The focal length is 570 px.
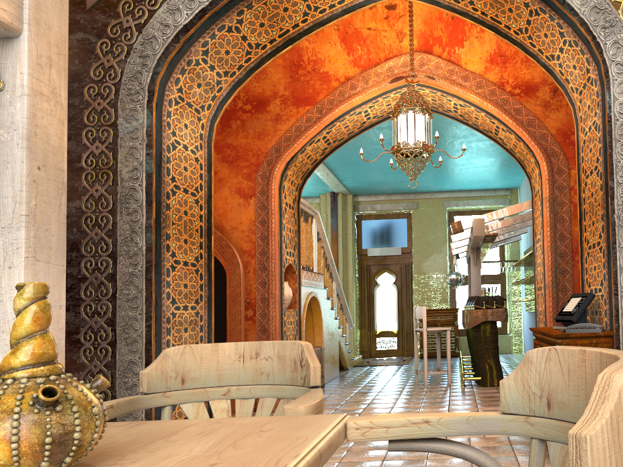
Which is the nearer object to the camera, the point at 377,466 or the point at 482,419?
the point at 482,419

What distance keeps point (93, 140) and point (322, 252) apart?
6.30 meters

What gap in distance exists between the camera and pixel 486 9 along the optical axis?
528 centimetres

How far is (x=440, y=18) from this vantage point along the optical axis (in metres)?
7.44

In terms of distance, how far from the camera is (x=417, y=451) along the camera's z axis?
4.41 feet

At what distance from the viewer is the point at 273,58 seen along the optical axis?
20.0 feet

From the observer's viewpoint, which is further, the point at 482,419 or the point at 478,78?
the point at 478,78

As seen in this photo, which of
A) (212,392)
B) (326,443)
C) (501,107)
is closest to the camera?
(326,443)

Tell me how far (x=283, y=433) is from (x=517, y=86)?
23.7 ft

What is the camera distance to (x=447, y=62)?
7.64 metres

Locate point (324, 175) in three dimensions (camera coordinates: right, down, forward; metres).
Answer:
(0.29, -1.31, 13.38)

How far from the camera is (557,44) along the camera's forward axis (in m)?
4.84

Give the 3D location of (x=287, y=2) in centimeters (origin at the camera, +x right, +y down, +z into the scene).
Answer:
(-21, -203, 543)

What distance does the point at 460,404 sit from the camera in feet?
23.5

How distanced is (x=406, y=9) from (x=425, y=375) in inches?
215

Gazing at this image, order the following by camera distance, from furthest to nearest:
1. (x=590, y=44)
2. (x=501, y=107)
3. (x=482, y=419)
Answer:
1. (x=501, y=107)
2. (x=590, y=44)
3. (x=482, y=419)

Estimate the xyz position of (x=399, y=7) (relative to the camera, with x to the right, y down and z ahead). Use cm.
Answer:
(107, -286, 744)

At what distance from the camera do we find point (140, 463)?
1.13 metres

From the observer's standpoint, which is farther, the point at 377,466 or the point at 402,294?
the point at 402,294

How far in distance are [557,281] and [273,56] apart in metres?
4.38

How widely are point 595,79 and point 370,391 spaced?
6.05 m

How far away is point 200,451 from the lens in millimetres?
1188

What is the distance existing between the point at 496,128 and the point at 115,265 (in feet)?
17.7
